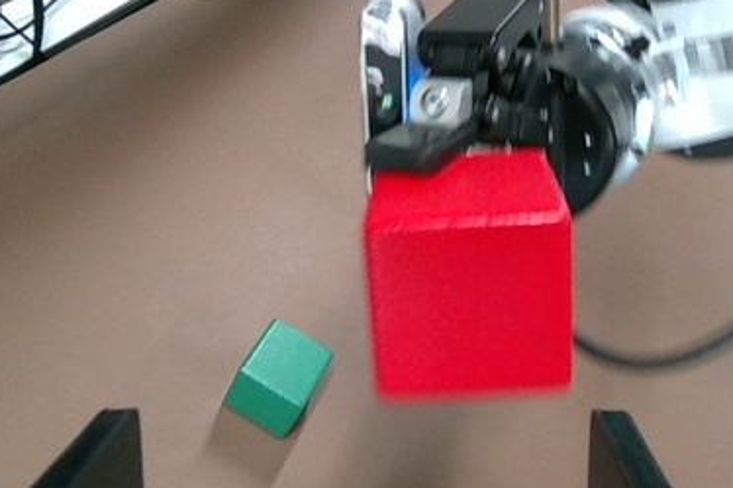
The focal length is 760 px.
The side offset from the fingertips to the green cube near (277, 381) works out to 85 millimeters to the left.
The approach depth from the fingertips to the red block near (469, 244) is about 96 millimeters.
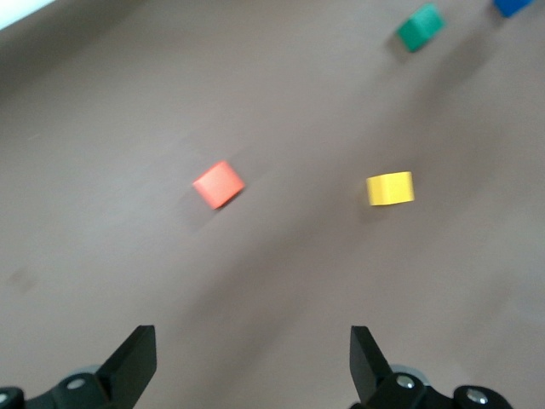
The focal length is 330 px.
The side offset from the fingertips to the orange cube near (220, 183) works out to 70 millimeters to the left.
The approach depth from the fingertips to the orange cube near (220, 183) is about 321 millimeters.
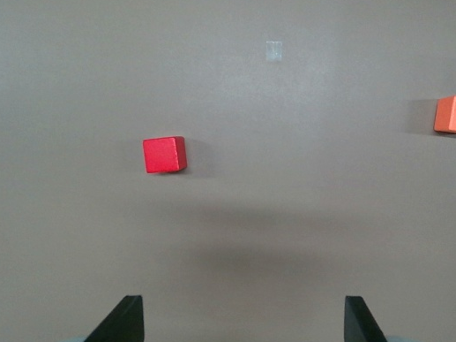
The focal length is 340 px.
The side offset from the fingertips to the red block near (164, 153) works out to 138 millimeters to the left.
The approach depth from the fingertips to the red block near (164, 153) is about 338 millimeters.
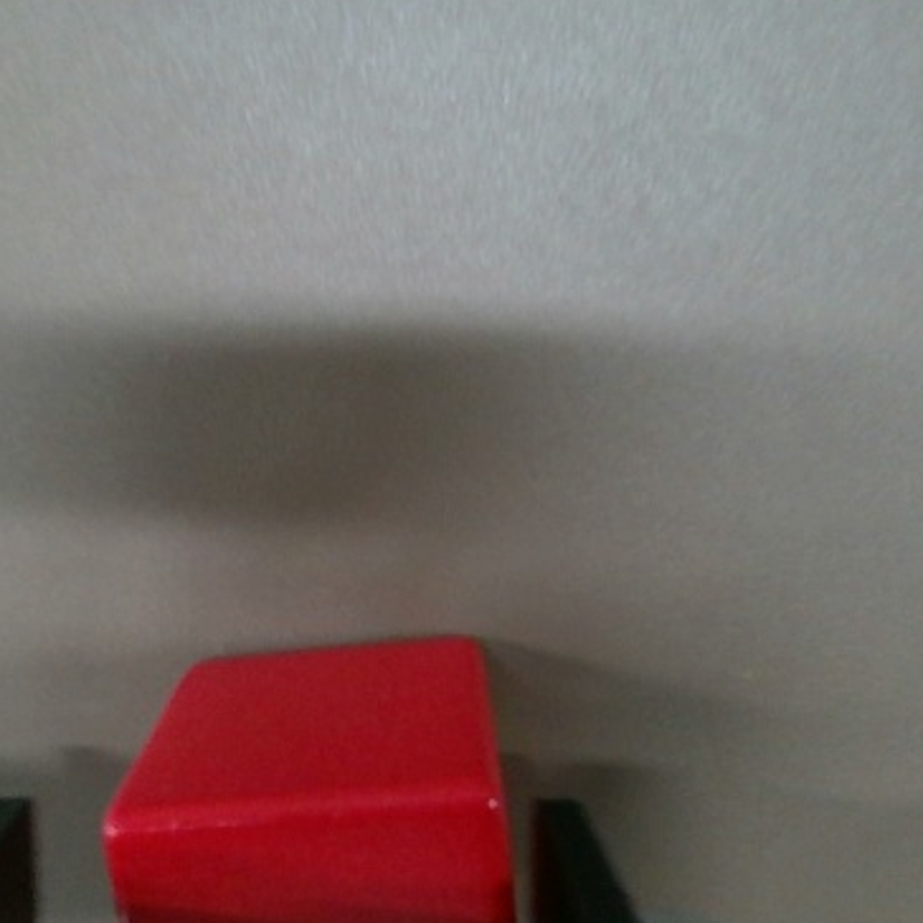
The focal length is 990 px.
The side offset from the fingertips to the red block near (313, 858) works out to 7 millimeters to the right.
